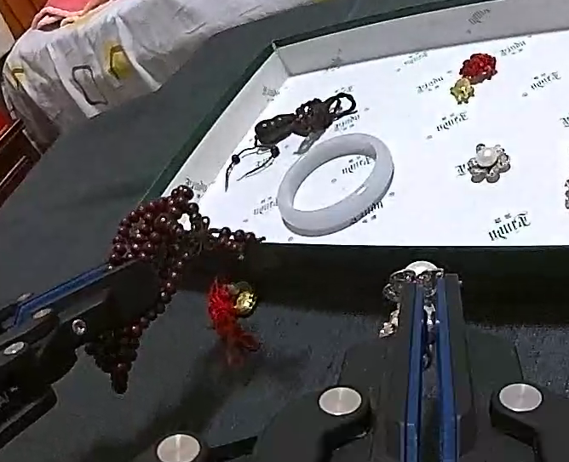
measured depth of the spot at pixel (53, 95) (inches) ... 48.5
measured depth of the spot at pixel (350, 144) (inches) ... 11.7
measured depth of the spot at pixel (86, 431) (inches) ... 10.4
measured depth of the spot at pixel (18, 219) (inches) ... 22.3
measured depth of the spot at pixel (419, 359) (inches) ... 3.7
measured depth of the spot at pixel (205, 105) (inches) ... 19.3
